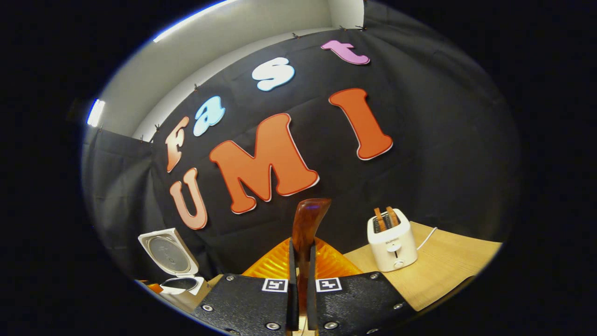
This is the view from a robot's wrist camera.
Question: Which is closest to the camera between the wooden spoon at 308,224 and point 281,136? Tell me briefly.
Answer: The wooden spoon at 308,224, I think.

Question: depth from camera for point 225,202
[inches] Roughly is fine. Tell me briefly.
Answer: It's 21 inches away.

Question: Taking depth into account, what's the distance between point 225,202 and the wooden spoon at 308,224? [inches] Roughly is fine. Tell me briefly.
Answer: It's about 21 inches.

Question: In this picture, how far from the camera is point 370,269? [inches] Roughly is fine. Tell me briefly.
Answer: The camera is 14 inches from point 370,269.

Question: What's the z-distance of point 226,224 from the camera? [inches] Roughly is fine. Tell me briefly.
Answer: It's 21 inches away.

